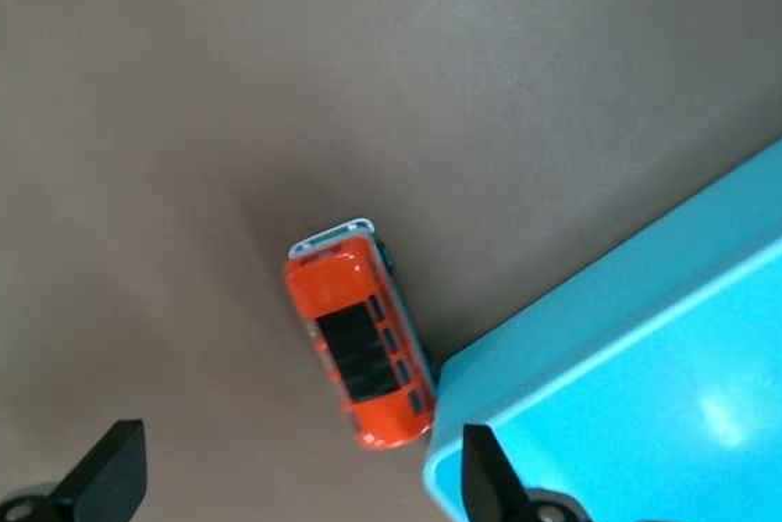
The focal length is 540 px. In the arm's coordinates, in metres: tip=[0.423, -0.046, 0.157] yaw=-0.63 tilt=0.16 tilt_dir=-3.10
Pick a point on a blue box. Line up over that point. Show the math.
Blue box: pixel (629, 393)
Going straight down, the gripper lands at: (345, 320)
Gap right in the picture ≈ 0.159 m
Gap up in the picture ≈ -0.060 m
Picture right, in the arm's axes = (cos(yaw), sin(yaw)) = (cos(-0.63), sin(-0.63)) = (0.808, -0.589)
Picture up, in the arm's axes = (-sin(yaw), cos(yaw)) = (0.589, 0.808)
Move = gap right × picture right + gap up × picture up = 0.159 × (0.808, -0.589) + (-0.060) × (0.589, 0.808) = (0.093, -0.142) m
New position = tip + move = (0.423, -0.046) + (0.093, -0.142) = (0.516, -0.188) m
Distance to move = √(0.093² + (-0.142)²) = 0.170 m
Lined up before moving (within 0.02 m)? 0.170 ≥ 0.02, so no
